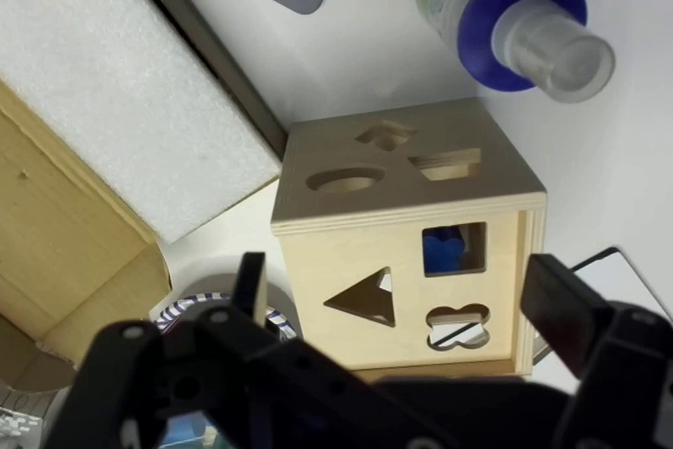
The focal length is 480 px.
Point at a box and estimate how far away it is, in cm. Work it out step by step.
Location: (410, 212)
Edges: (280, 244), (542, 234)
Size in the image = √((542 − 280)² + (244 − 234)²) = 262 px
Actual size ≈ 13.9 cm
Depth = focal length × actual size ÷ size in the image = 480 × 13.9 ÷ 262 = 25.5 cm
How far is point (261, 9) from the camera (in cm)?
34.0
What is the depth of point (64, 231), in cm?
36.4
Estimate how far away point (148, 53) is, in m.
0.309
